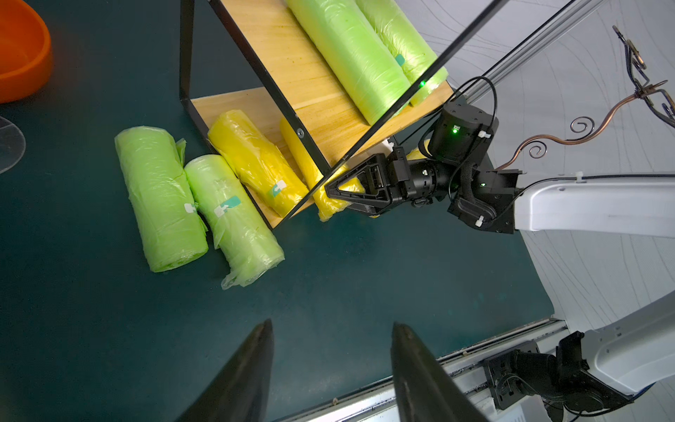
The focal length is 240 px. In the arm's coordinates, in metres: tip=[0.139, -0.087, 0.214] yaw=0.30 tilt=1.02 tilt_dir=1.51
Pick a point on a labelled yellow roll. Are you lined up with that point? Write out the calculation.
Labelled yellow roll: at (255, 160)
Spot straight below the gripper: (239, 331)
Error right in the picture ≈ -0.021 m, ignoring height (the point only appears right of the landing spot because of the viewpoint)
Error up in the picture ≈ 0.167 m
Picture right, in the arm's axes = (cos(yaw), sin(yaw)) = (cos(0.30), sin(0.30)) = (0.955, 0.296)
Picture up, in the arm's axes = (-sin(yaw), cos(yaw)) = (-0.296, 0.955)
Move = error right * picture right + error up * picture up = -0.021 * (0.955, 0.296) + 0.167 * (-0.296, 0.955) = (-0.069, 0.153) m
Goal = tip + move = (0.139, -0.087) + (-0.069, 0.153) = (0.070, 0.066) m
Length of the move = sqrt((-0.069)^2 + 0.153^2) = 0.168 m
Lined up (within 0.02 m)? 0.168 >= 0.02, so no
